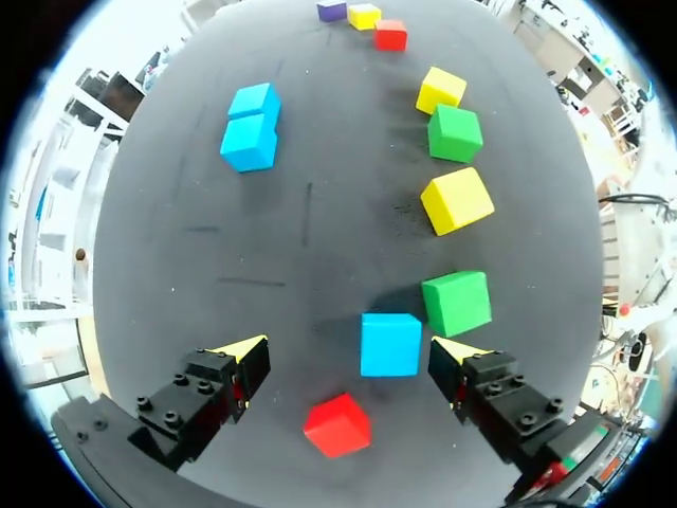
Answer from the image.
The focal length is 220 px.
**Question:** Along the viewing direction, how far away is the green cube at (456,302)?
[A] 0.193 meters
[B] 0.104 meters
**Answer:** [B] 0.104 meters

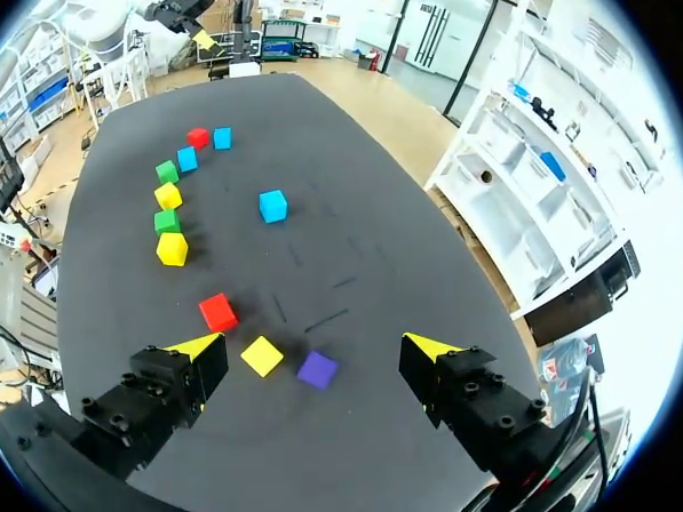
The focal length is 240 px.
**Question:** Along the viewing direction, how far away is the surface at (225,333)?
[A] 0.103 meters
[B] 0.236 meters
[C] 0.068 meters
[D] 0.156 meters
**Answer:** [B] 0.236 meters

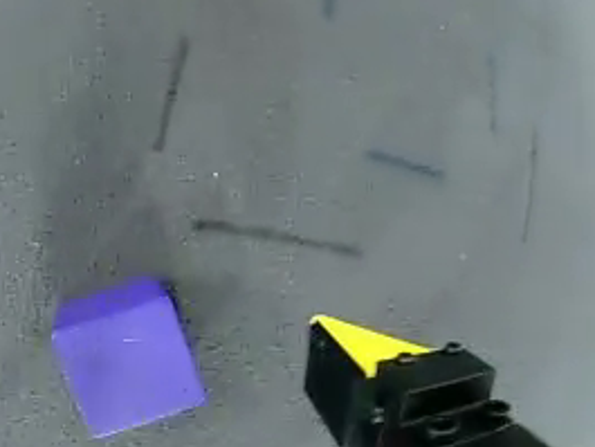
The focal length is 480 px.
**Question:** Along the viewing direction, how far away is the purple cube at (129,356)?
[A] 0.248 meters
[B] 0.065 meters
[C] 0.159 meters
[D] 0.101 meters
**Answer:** [D] 0.101 meters

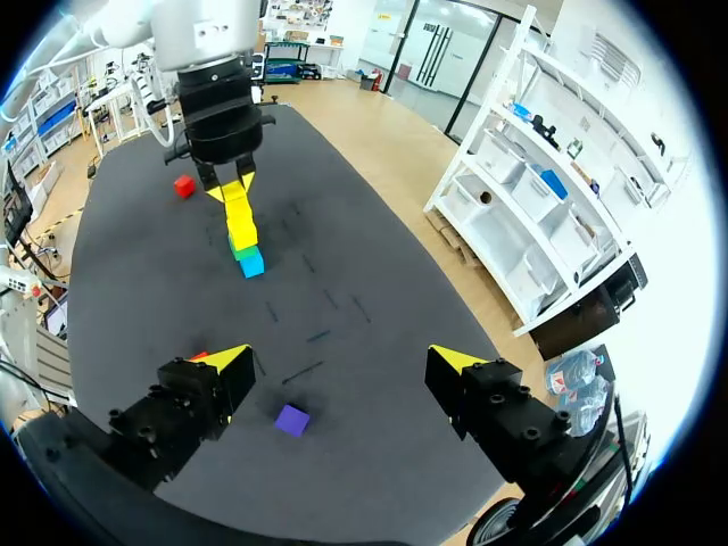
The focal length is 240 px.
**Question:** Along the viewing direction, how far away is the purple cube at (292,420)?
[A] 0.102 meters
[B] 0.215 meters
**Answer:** [B] 0.215 meters

